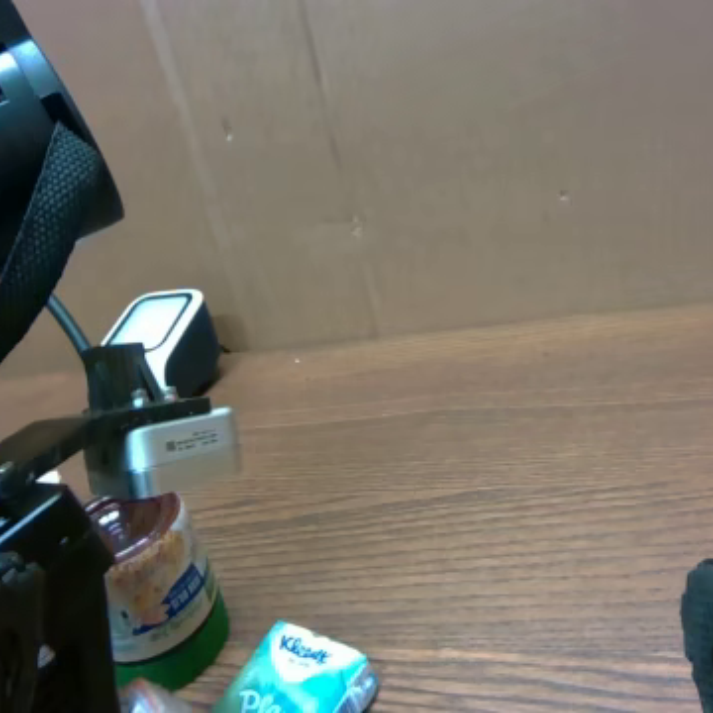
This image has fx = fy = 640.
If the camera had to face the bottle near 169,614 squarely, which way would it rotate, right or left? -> left
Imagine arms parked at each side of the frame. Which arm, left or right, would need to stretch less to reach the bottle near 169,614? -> left
